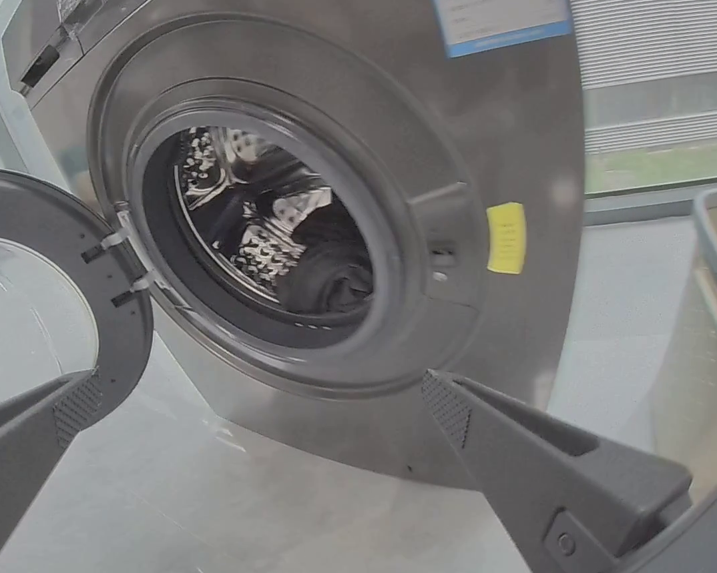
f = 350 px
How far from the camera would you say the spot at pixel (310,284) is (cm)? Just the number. 43.3
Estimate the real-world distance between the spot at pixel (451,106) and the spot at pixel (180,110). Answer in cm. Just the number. 21.2
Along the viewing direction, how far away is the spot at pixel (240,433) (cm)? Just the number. 69.3
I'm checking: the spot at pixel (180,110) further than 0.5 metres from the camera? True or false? False
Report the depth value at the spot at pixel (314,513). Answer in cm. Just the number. 55.0
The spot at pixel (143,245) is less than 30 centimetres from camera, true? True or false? False
